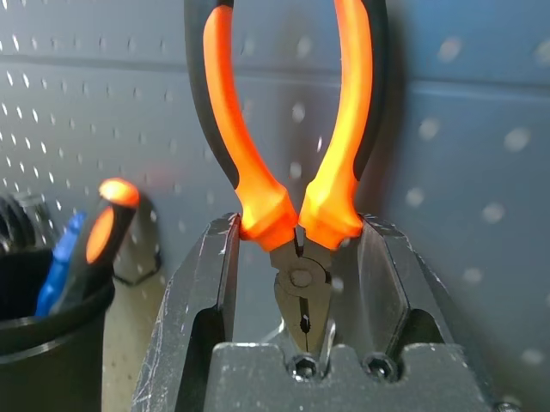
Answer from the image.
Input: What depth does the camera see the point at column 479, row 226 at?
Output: 4.6 inches
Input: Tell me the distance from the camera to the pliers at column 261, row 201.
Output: 4.9 inches
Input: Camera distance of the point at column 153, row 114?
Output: 7.5 inches
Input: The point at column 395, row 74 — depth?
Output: 4.6 inches
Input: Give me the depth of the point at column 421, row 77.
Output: 4.5 inches
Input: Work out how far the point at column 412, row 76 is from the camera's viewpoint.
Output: 4.5 inches
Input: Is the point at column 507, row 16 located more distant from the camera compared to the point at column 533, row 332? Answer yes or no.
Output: No
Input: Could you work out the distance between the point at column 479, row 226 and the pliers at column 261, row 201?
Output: 3.0 inches
